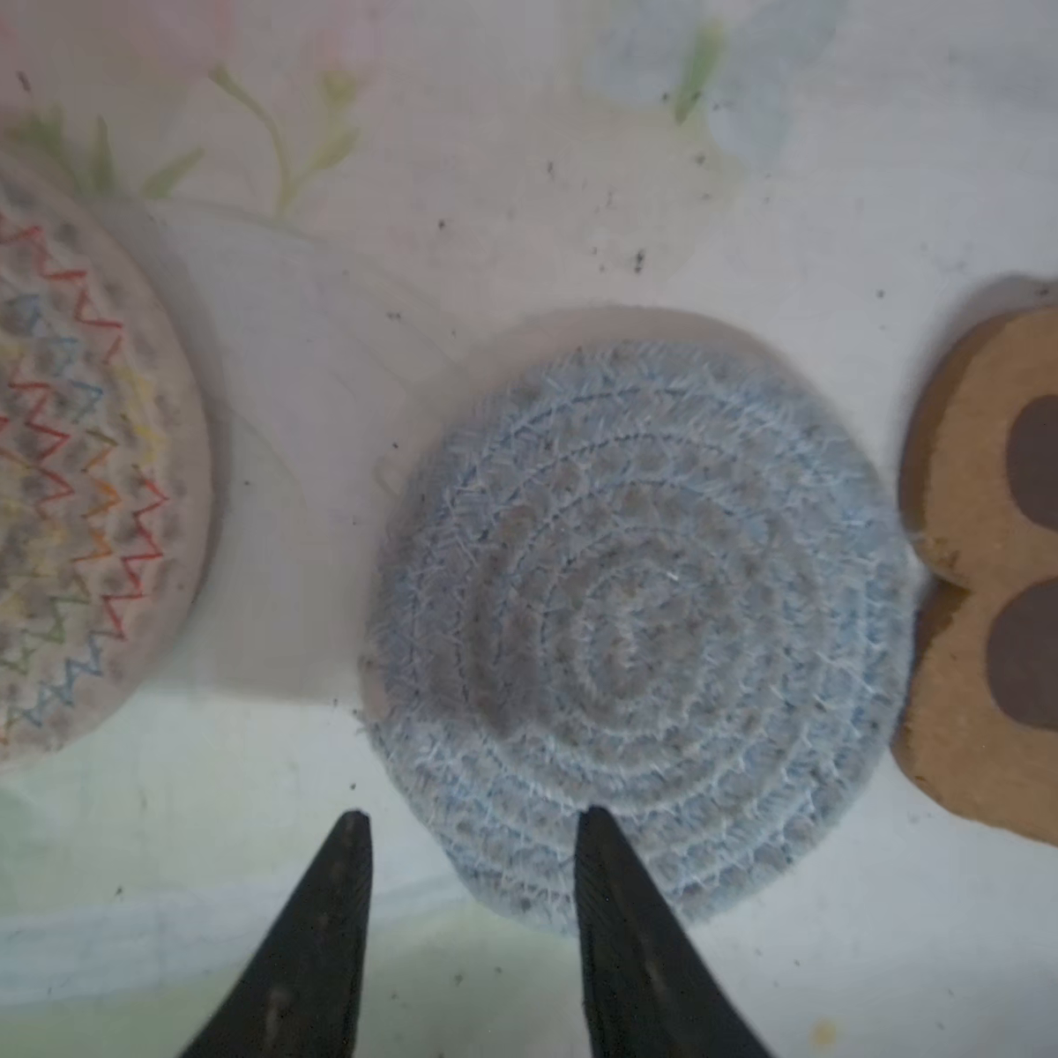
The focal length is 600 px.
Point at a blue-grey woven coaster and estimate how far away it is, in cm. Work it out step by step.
Location: (640, 623)
Endpoints: (404, 798), (873, 467)
Apparent size = sqrt((873 - 404)**2 + (798 - 467)**2) = 574 px
True size ~ 10.7 cm
Depth = focal length * true size / apparent size = 600 * 10.7 / 574 = 11.2 cm
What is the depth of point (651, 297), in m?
0.107
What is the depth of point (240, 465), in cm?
10.9
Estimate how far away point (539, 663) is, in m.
0.113
